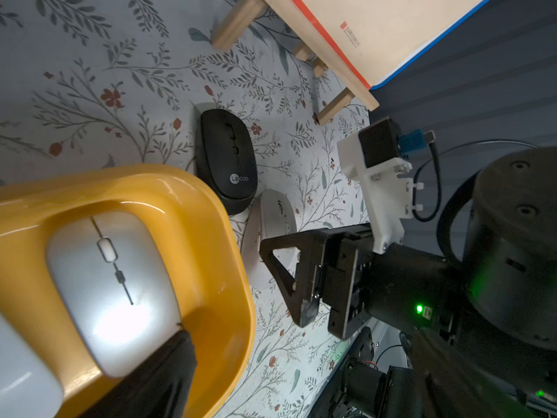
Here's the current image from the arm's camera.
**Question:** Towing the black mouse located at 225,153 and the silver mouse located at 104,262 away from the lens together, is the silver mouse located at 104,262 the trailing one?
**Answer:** yes

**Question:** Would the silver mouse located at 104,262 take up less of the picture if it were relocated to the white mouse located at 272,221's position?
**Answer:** yes

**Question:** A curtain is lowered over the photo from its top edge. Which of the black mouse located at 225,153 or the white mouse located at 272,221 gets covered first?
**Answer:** the black mouse

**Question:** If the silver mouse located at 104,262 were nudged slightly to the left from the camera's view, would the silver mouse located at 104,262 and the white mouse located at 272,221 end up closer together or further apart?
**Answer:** further apart

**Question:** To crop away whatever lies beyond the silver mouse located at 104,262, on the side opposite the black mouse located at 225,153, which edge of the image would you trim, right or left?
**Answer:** left

